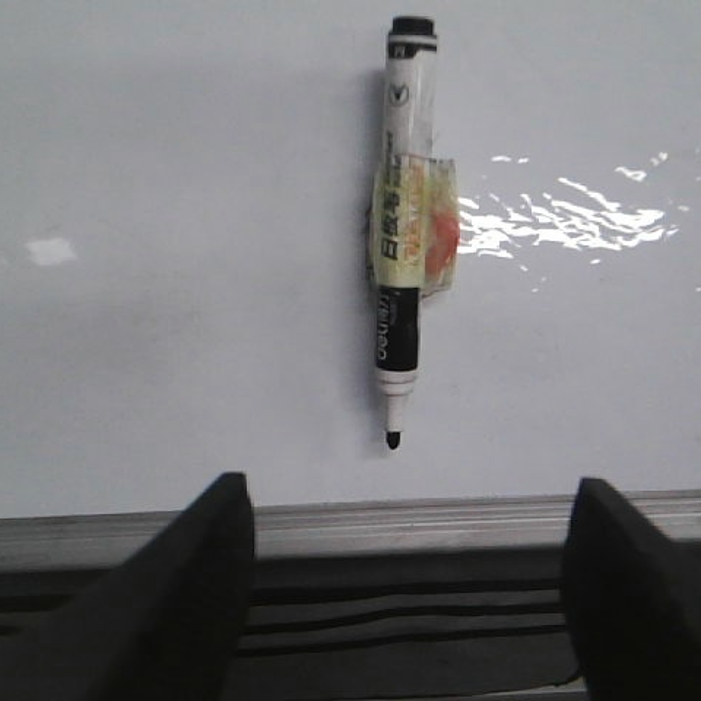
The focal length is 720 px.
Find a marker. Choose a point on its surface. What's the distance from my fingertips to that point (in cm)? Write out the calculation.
Where the fingertips would meet: at (411, 526), depth: about 11.6 cm
Marker: at (400, 218), depth: about 21.8 cm
Forward = object depth - fingertip depth = 21.8 - 11.6 = 10.2 cm
Right of the fingertips: about -0.4 cm
Down from the fingertips: about -6.4 cm
Straight-line distance = sqrt(forward^2 + right^2 + down^2) = sqrt(10.2^2 + (-0.4)^2 + (-6.4)^2) = 12.0 cm
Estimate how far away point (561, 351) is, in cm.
25.4
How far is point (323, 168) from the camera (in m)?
0.24
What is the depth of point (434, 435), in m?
0.26
